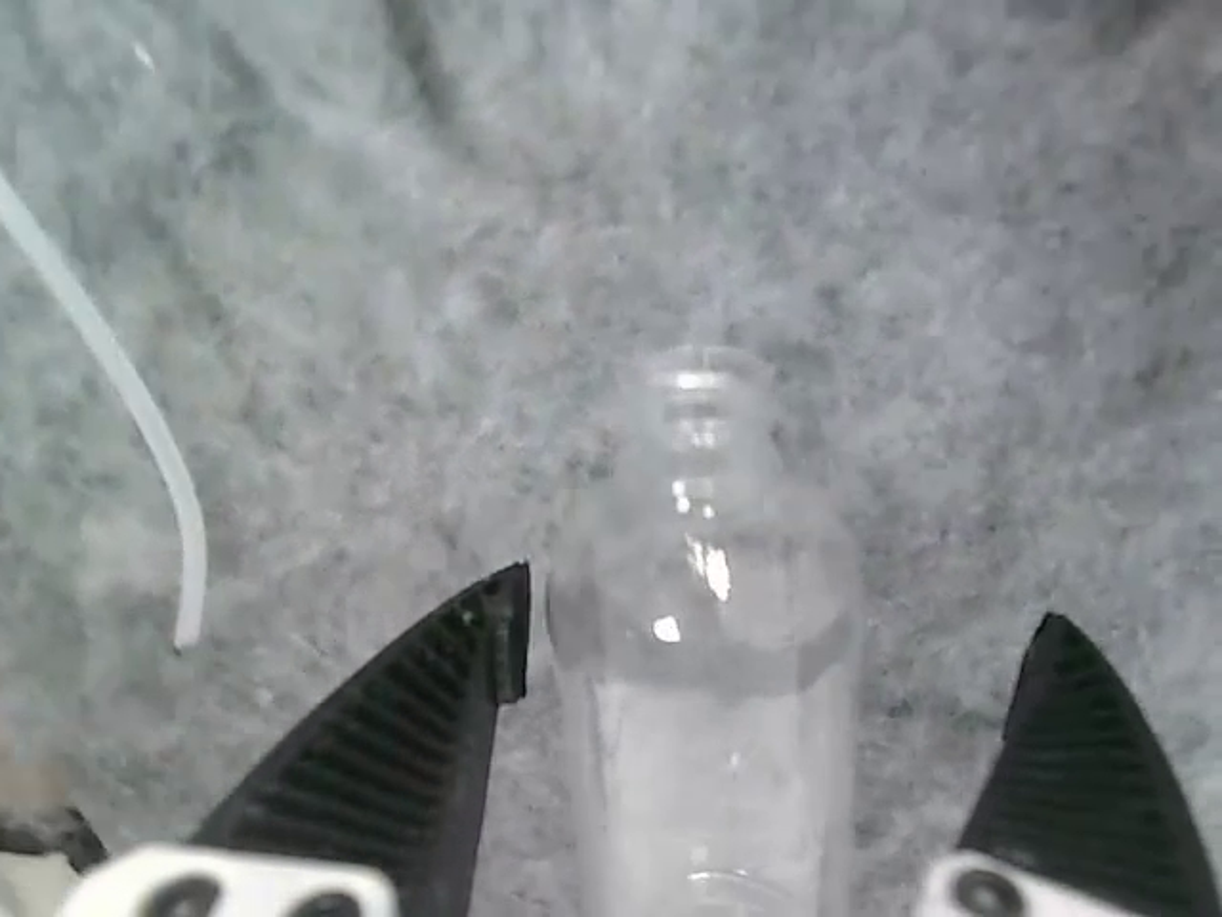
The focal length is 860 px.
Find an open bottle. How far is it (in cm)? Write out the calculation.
Pixel: (705, 652)
Edge pixels: (548, 631), (862, 631)
Size in pixels = 862 − 548 = 314 px
Actual size ≈ 5.2 cm
Depth = focal length × actual size / size in pixels = 860 × 5.2 / 314 = 14.2 cm
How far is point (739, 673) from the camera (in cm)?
13.4
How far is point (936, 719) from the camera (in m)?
0.151
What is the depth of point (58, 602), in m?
0.136
